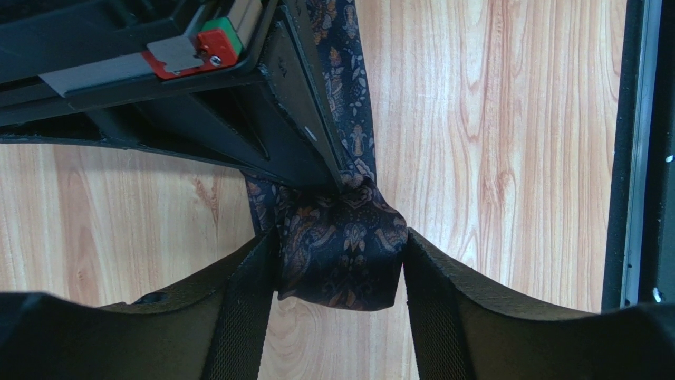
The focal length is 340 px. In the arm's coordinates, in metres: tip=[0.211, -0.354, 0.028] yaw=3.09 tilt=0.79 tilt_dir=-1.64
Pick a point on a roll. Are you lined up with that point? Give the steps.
Roll: pixel (341, 261)
Spot straight below the gripper: (340, 236)
Error right in the image ≈ -0.001 m
Error up in the image ≈ -0.005 m
Image right, in the arm's axes = (cos(yaw), sin(yaw)) = (cos(3.09), sin(3.09)) = (-0.999, 0.052)
Image up, in the arm's axes = (-sin(yaw), cos(yaw)) = (-0.052, -0.999)
Move = error right × image right + error up × image up = -0.001 × (-0.999, 0.052) + (-0.005) × (-0.052, -0.999) = (0.001, 0.005) m
Goal = tip + move = (0.211, -0.354) + (0.001, 0.005) = (0.212, -0.349) m
Distance to move = √(0.001² + 0.005²) = 0.005 m
Lined up (within 0.02 m)? 0.005 < 0.02, so yes
